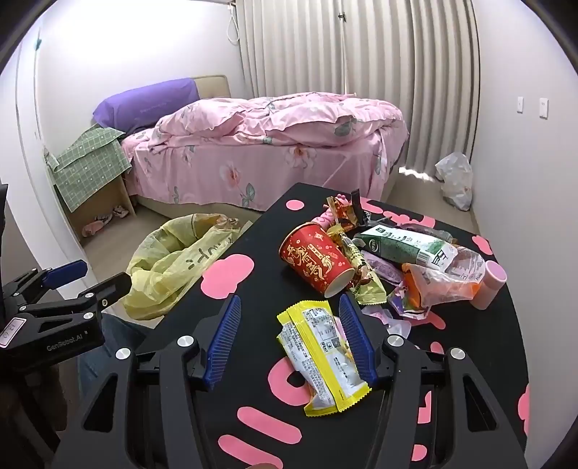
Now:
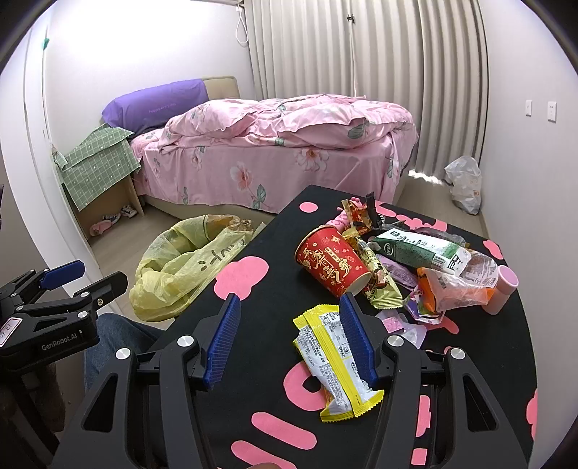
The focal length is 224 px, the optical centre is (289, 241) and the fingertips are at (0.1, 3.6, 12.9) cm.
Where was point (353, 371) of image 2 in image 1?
[336, 366]
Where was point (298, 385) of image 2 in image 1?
[282, 380]
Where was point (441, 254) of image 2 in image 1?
[426, 250]
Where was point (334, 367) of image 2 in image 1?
[317, 362]
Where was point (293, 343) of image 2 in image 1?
[277, 339]
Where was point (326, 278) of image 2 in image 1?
[309, 275]
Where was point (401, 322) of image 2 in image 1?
[386, 318]
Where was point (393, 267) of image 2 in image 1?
[378, 263]
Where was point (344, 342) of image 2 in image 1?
[327, 338]
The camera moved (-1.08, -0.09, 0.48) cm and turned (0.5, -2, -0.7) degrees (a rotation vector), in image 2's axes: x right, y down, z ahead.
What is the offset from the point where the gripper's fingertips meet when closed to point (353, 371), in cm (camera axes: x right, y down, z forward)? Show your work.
Match in image 1: (336, 366)
Lens distortion: too large to triangulate
Depth by eye ~ 17.9 cm
Right of the camera ~ 6.0 cm
Down from the camera ~ 12.2 cm
Offset = (right, down, depth) - fingertips = (6.0, 12.2, 17.9) - (0.1, 3.6, 12.9) = (5.9, 8.6, 5.0) cm
Would the fingertips close on that exact spot? no
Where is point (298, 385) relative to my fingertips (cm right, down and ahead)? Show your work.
Match in image 1: (282, 380)
Lens distortion: too large to triangulate
Depth by eye ~ 18.8 cm
Right of the camera ~ 0.9 cm
Down from the camera ~ 14.1 cm
Offset = (right, down, depth) - fingertips = (0.9, 14.1, 18.8) - (0.1, 3.6, 12.9) = (0.8, 10.5, 5.9) cm
Would the fingertips close on that exact spot? no
